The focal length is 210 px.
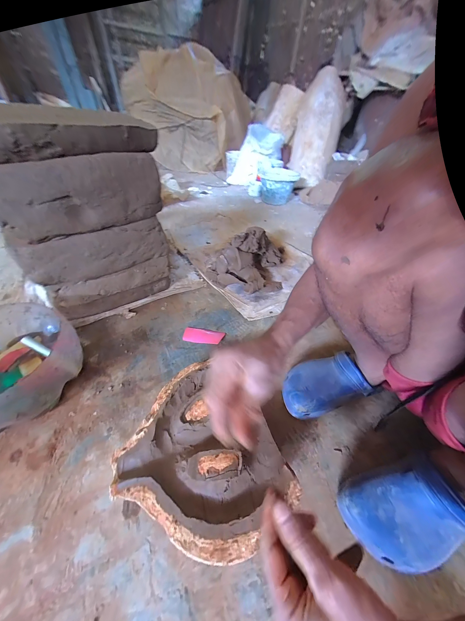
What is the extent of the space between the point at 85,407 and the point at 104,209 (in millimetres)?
405

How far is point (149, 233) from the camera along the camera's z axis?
20.00 inches

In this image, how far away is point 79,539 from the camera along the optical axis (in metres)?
0.303

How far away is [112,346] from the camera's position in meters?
0.523

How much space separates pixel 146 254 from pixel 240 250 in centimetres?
31.1

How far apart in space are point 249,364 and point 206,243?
0.760m

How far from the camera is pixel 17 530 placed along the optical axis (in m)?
0.303

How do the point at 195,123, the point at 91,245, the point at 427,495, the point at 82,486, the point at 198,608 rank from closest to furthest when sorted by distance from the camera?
the point at 198,608 < the point at 427,495 < the point at 82,486 < the point at 91,245 < the point at 195,123

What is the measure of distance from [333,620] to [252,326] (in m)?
0.476

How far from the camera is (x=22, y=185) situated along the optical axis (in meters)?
0.320

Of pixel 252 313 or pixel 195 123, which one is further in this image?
pixel 195 123

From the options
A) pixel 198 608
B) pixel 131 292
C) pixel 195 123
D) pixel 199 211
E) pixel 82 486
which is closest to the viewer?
pixel 198 608

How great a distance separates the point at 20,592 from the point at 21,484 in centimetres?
12.6

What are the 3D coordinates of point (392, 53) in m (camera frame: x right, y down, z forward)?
(0.893, -1.437, 1.128)

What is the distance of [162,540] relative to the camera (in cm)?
30.9

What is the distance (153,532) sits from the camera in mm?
313

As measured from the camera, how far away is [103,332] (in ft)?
1.808

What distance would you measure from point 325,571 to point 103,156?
1.991 ft

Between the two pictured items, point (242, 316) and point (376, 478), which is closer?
point (376, 478)

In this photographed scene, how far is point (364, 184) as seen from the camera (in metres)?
0.160

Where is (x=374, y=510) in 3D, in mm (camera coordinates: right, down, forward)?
(204, 288, 305)

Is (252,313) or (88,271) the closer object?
(88,271)

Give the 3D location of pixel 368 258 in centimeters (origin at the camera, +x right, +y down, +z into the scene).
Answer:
(10.7, -4.2, 16.3)
